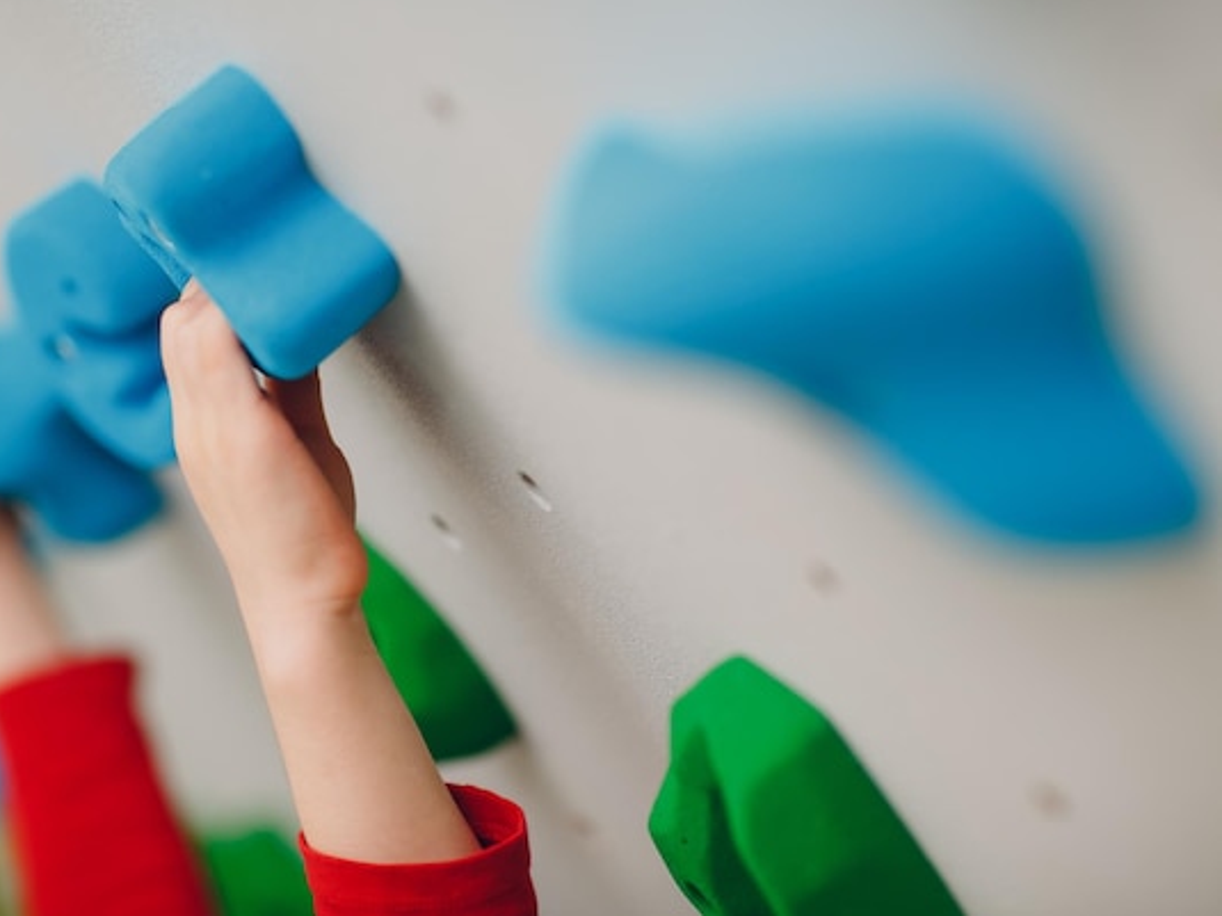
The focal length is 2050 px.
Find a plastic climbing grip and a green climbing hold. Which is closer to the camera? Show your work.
Plastic climbing grip: at (882, 304), depth ≈ 58.0 cm
Green climbing hold: at (432, 668), depth ≈ 85.0 cm
Depths: 58.0 < 85.0
Closer to the camera: plastic climbing grip
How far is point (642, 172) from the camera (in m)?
0.62
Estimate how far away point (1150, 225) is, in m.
0.56
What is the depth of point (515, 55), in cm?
64.0
